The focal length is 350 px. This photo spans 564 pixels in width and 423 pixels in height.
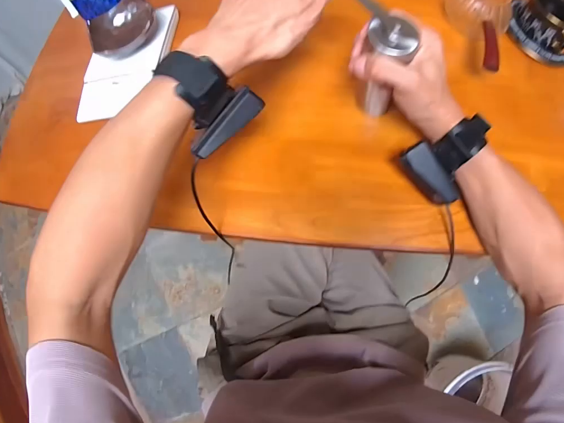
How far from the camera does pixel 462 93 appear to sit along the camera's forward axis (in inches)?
14.88

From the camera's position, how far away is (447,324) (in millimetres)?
963

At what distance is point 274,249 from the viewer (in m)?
0.496

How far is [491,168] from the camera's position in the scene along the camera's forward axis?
28.9cm

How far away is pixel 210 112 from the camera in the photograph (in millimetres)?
254

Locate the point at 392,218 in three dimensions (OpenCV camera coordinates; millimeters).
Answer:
(118, 8, 356)

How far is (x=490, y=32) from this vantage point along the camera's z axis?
0.322 meters

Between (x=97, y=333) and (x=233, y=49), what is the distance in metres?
0.226

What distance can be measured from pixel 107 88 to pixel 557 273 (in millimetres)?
585

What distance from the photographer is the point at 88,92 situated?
42.0 cm

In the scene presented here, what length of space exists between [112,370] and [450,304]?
3.422ft

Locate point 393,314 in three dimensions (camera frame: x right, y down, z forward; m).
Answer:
(0.173, 0.166, 0.509)

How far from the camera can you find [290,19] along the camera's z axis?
242mm

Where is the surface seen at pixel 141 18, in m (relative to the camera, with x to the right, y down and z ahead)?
(-0.214, -0.274, 0.416)

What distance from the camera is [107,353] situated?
20.2 cm
